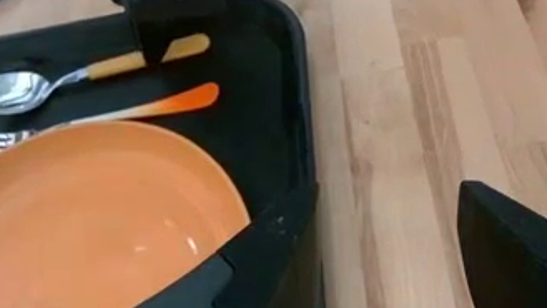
The lateral and vertical move bringing the gripper in line with the plate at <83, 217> is 17.7 centimeters to the left and 12.1 centimeters down.
From the fingertips, the distance to the black tray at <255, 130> comes to 26.7 centimeters.
Only counting the approach direction, the orange handle at <198, 97> is forward of the fingertip plane by 27.5 centimeters.
The left-right offset of the orange handle at <198, 97> with respect to the end effector is 11.5 centimeters to the left.
